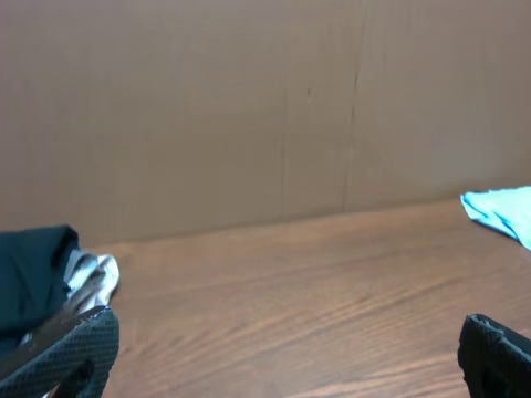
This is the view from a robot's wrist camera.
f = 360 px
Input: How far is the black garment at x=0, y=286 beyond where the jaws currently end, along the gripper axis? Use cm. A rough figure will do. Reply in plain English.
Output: About 20cm, forward only.
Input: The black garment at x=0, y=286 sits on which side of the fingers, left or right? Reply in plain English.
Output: That's left.
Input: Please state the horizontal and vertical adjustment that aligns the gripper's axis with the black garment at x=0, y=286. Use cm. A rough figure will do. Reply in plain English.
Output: The gripper should go 28cm to the left and 15cm down.
